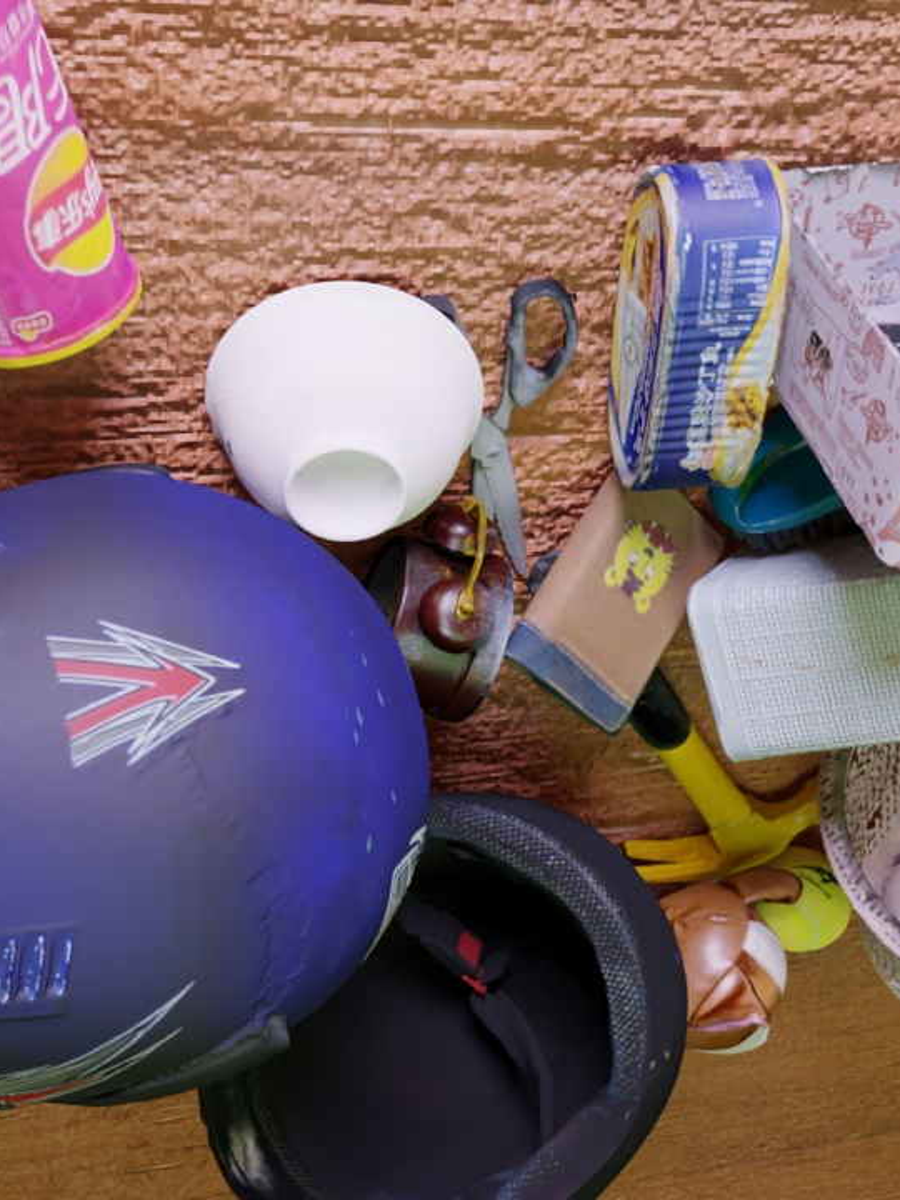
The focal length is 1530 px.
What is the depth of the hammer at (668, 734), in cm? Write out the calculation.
Edge pixels: (514, 656), (784, 853)
True size across the line of sight ≈ 18.4 cm
Apparent size = √((784 − 514)² + (853 − 656)²) = 334 px
Distance = focal length × true size ÷ apparent size = 1530 × 18.4 ÷ 334 = 84.3 cm
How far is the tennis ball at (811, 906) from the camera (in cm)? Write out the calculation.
Edge pixels: (776, 856), (825, 947)
True size across the line of sight ≈ 6.6 cm
Apparent size = √((825 − 776)² + (947 − 856)²) = 103 px
Distance = focal length × true size ÷ apparent size = 1530 × 6.6 ÷ 103 = 98.0 cm
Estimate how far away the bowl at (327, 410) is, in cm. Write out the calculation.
Edge pixels: (204, 400), (484, 400)
True size across the line of sight ≈ 11.5 cm
Apparent size = 484 − 204 = 280 px
Distance = focal length × true size ÷ apparent size = 1530 × 11.5 ÷ 280 = 62.8 cm
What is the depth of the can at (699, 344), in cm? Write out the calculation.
Edge pixels: (716, 160), (680, 487)
True size across the line of sight ≈ 13.6 cm
Apparent size = √((716 − 680)² + (487 − 160)²) = 329 px
Distance = focal length × true size ÷ apparent size = 1530 × 13.6 ÷ 329 = 63.2 cm
